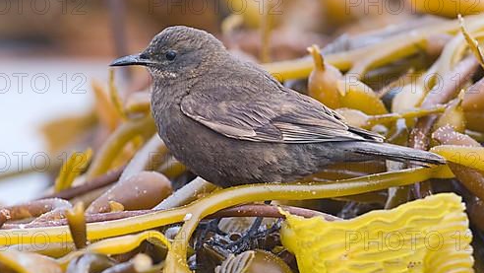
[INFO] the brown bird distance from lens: 30.0 inches.
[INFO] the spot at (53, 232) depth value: 24.9 inches.
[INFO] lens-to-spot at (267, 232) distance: 26.8 inches.
